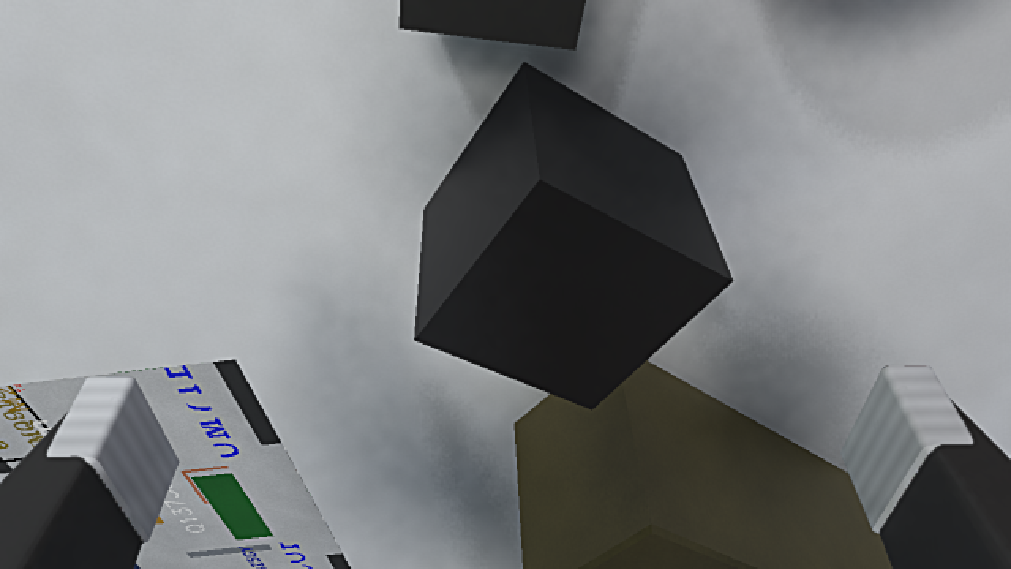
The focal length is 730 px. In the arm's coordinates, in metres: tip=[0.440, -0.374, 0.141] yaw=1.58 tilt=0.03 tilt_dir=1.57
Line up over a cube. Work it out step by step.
Cube: at (563, 245)
Spot straight below the gripper: (492, 107)
Offset right in the picture ≈ 0.013 m
Offset up in the picture ≈ -0.004 m
Picture right, in the arm's axes = (cos(yaw), sin(yaw)) = (cos(1.58), sin(1.58)) = (-0.009, 1.000)
Picture up, in the arm's axes = (-sin(yaw), cos(yaw)) = (-1.000, -0.009)
Move = offset right · picture right + offset up · picture up = 0.013 · (-0.009, 1.000) + (-0.004) · (-1.000, -0.009) = (0.004, 0.013) m
Goal = tip + move = (0.440, -0.374) + (0.004, 0.013) = (0.444, -0.361) m
Length of the move = √(0.004² + 0.013²) = 0.014 m
Lined up already (within 0.02 m)? 0.014 < 0.02, so yes
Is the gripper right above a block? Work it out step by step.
Block: at (680, 487)
Spot straight below the gripper: (492, 107)
Offset right in the picture ≈ 0.049 m
Offset up in the picture ≈ -0.092 m
Picture right, in the arm's axes = (cos(yaw), sin(yaw)) = (cos(1.58), sin(1.58)) = (-0.009, 1.000)
Picture up, in the arm's axes = (-sin(yaw), cos(yaw)) = (-1.000, -0.009)
Move = offset right · picture right + offset up · picture up = 0.049 · (-0.009, 1.000) + (-0.092) · (-1.000, -0.009) = (0.092, 0.050) m
Goal = tip + move = (0.440, -0.374) + (0.092, 0.050) = (0.532, -0.324) m
Length of the move = √(0.092² + 0.050²) = 0.105 m
Lined up (within 0.02 m)? 0.105 ≥ 0.02, so no
